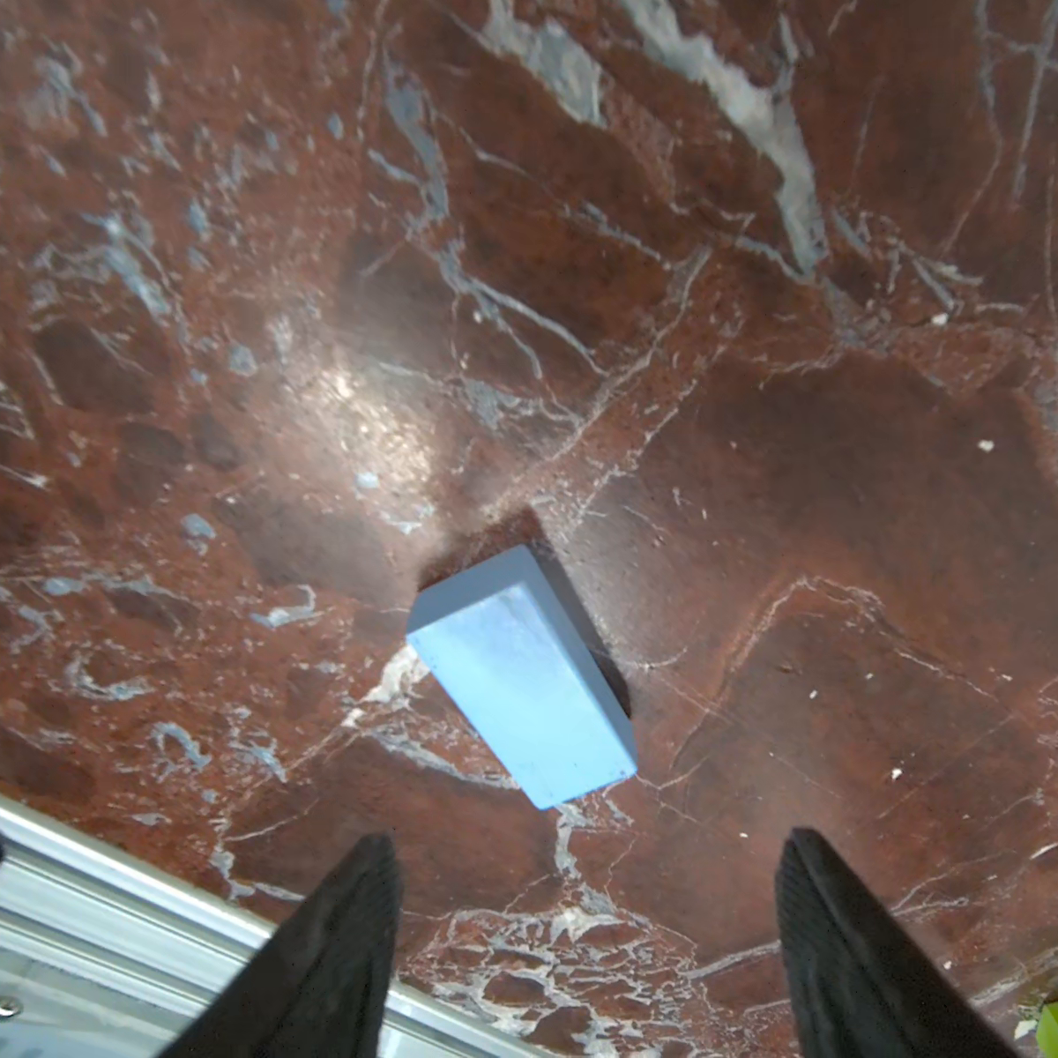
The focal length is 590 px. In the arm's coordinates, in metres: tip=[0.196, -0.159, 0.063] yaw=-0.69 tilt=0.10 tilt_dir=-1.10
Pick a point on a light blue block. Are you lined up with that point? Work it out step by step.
Light blue block: pixel (525, 676)
Spot straight below the gripper: (573, 673)
Offset right in the picture ≈ -0.011 m
Offset up in the picture ≈ 0.000 m
Picture right, in the arm's axes = (cos(yaw), sin(yaw)) = (cos(-0.69), sin(-0.69)) = (0.771, -0.637)
Picture up, in the arm's axes = (-sin(yaw), cos(yaw)) = (0.637, 0.771)
Move = offset right × picture right + offset up × picture up = -0.011 × (0.771, -0.637) + 0.000 × (0.637, 0.771) = (-0.008, 0.007) m
Target = tip + move = (0.196, -0.159) + (-0.008, 0.007) = (0.188, -0.152) m
Length of the move = √((-0.008)² + 0.007²) = 0.011 m
Lined up (within 0.02 m)? 0.011 < 0.02, so yes
